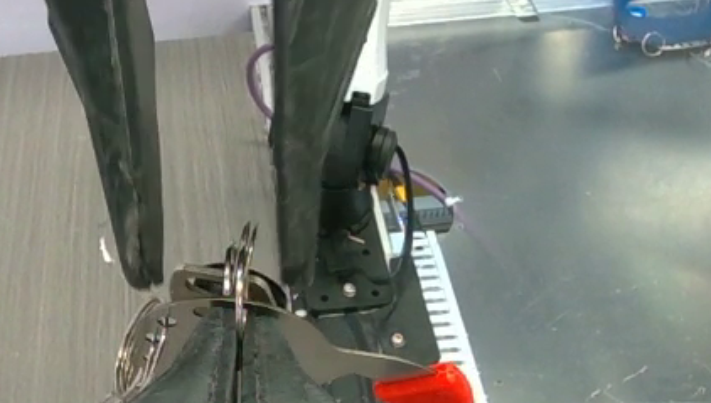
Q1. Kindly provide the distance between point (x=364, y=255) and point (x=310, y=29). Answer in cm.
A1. 48.5 centimetres.

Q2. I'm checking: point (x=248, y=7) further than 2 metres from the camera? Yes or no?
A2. No.

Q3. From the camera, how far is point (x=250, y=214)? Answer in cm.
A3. 63.2 centimetres.

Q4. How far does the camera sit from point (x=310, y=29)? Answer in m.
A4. 0.121 metres.

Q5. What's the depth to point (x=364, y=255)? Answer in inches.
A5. 23.6 inches.

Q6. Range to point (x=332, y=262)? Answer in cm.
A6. 59.2 centimetres.

